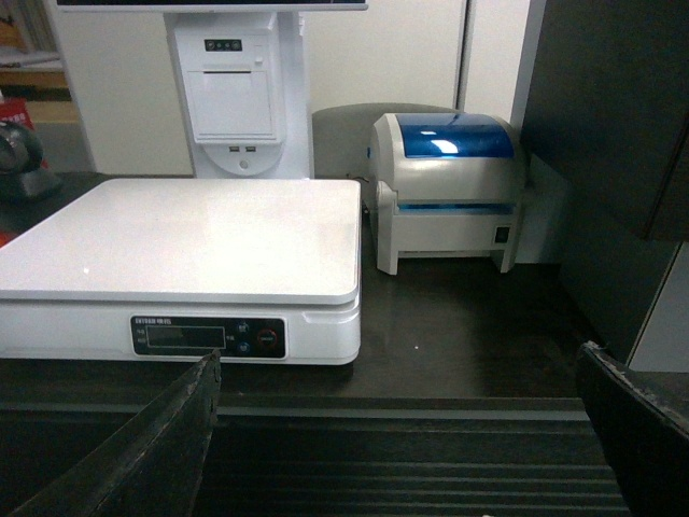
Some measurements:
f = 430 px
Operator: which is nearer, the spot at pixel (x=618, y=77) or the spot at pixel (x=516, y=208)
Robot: Of the spot at pixel (x=618, y=77) and the spot at pixel (x=516, y=208), the shallower in depth is the spot at pixel (x=618, y=77).
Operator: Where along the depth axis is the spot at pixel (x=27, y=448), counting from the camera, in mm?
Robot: The camera sees the spot at pixel (x=27, y=448) at a depth of 388 millimetres.
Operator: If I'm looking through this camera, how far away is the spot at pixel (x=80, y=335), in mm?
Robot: From where the picture was taken, the spot at pixel (x=80, y=335) is about 376 millimetres away.
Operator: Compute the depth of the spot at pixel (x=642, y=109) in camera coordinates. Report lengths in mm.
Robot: The camera sees the spot at pixel (x=642, y=109) at a depth of 280 millimetres.
